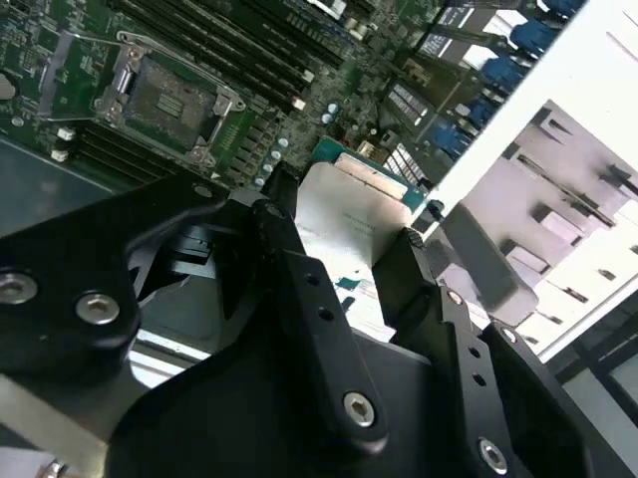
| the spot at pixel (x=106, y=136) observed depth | 323 mm |
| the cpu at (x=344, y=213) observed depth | 147 mm |
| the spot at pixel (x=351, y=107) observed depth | 325 mm |
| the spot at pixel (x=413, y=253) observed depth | 141 mm |
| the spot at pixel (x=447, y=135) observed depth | 218 mm |
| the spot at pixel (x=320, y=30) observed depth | 293 mm |
